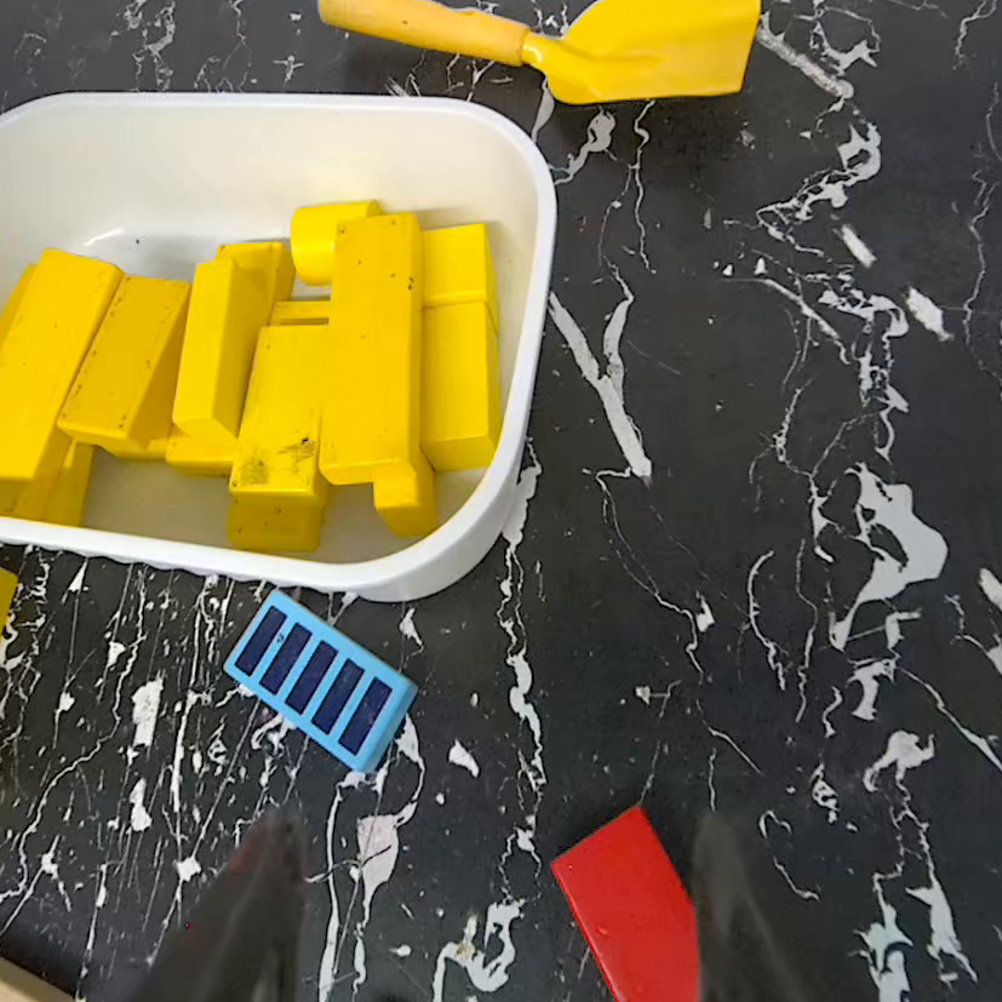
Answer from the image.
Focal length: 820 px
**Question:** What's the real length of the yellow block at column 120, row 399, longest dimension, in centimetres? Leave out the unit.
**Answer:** 6.1

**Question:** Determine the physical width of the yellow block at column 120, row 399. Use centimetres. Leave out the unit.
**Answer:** 3.2

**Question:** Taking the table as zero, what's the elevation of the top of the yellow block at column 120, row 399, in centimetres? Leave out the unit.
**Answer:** 4.6

